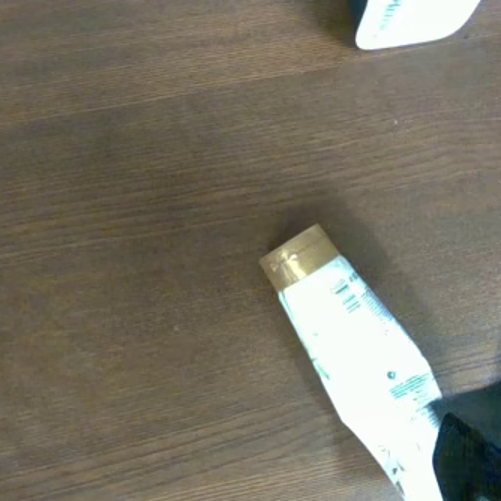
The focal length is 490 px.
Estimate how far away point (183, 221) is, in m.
0.360
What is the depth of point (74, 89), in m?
0.376
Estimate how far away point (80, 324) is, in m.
0.345
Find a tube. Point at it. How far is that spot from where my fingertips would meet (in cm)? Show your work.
Where the fingertips would meet: pixel (195, 443), depth ~ 9.5 cm
Tube: pixel (372, 369), depth ~ 30.6 cm
Forward = object depth - fingertip depth = 30.6 - 9.5 = 21.1 cm
Right of the fingertips ~ 11.0 cm
Down from the fingertips ~ 2.8 cm
Total distance = sqrt(forward**2 + right**2 + down**2) = sqrt(21.1**2 + 11.0**2 + 2.8**2) = 24.0 cm
